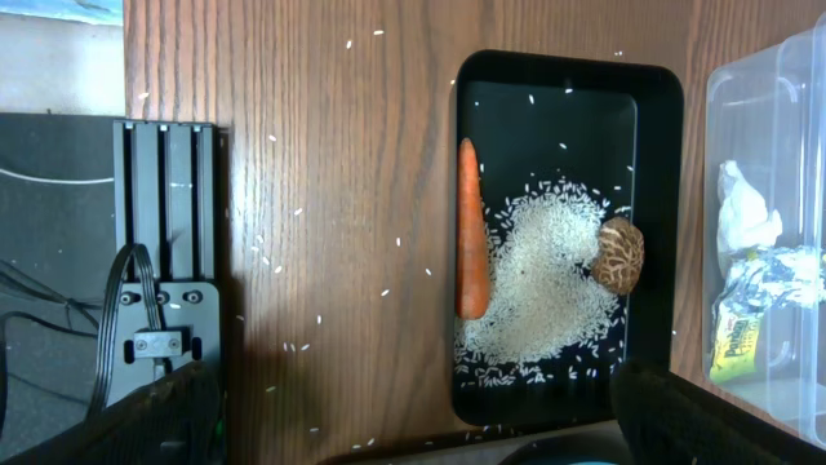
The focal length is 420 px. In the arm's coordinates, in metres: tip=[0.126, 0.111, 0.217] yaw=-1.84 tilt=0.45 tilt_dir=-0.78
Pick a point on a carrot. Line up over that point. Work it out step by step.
Carrot: pixel (474, 278)
Going straight down, the gripper lands at: (345, 257)
Error right in the picture ~ 0.092 m
Error up in the picture ~ -0.013 m
Picture right, in the arm's axes = (cos(yaw), sin(yaw)) = (cos(-1.84), sin(-1.84)) = (-0.266, -0.964)
Picture up, in the arm's axes = (-sin(yaw), cos(yaw)) = (0.964, -0.266)
Move = error right * picture right + error up * picture up = 0.092 * (-0.266, -0.964) + (-0.013) * (0.964, -0.266) = (-0.037, -0.085) m
Goal = tip + move = (0.126, 0.111) + (-0.037, -0.085) = (0.089, 0.026) m
Length of the move = sqrt((-0.037)**2 + (-0.085)**2) = 0.093 m
Lined up before moving (within 0.02 m)? 0.093 >= 0.02, so no
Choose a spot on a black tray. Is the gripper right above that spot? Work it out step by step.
Black tray: pixel (614, 118)
Going straight down, the gripper lands at: (345, 257)
Error right in the picture ~ 0.224 m
Error up in the picture ~ 0.116 m
Picture right, in the arm's axes = (cos(yaw), sin(yaw)) = (cos(-1.84), sin(-1.84)) = (-0.266, -0.964)
Picture up, in the arm's axes = (-sin(yaw), cos(yaw)) = (0.964, -0.266)
Move = error right * picture right + error up * picture up = 0.224 * (-0.266, -0.964) + 0.116 * (0.964, -0.266) = (0.052, -0.247) m
Goal = tip + move = (0.126, 0.111) + (0.052, -0.247) = (0.178, -0.136) m
Length of the move = sqrt(0.052**2 + (-0.247)**2) = 0.252 m
Lined up (within 0.02 m)? 0.252 >= 0.02, so no
